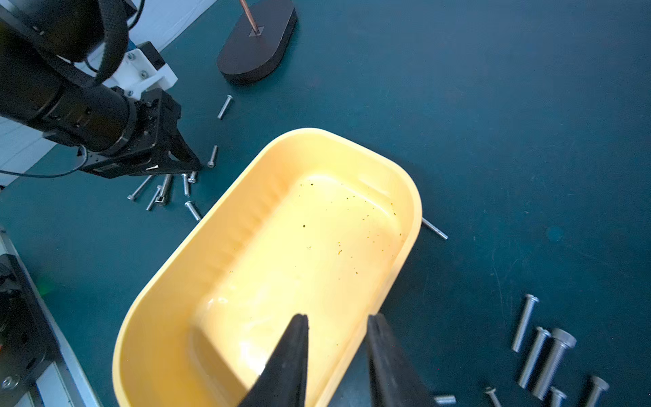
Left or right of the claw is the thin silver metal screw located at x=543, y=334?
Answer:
right
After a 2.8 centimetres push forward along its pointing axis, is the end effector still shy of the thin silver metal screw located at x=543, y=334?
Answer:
yes
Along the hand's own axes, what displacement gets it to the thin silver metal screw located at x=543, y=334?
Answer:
right 16.9 centimetres, then down 7.9 centimetres, then forward 5.5 centimetres
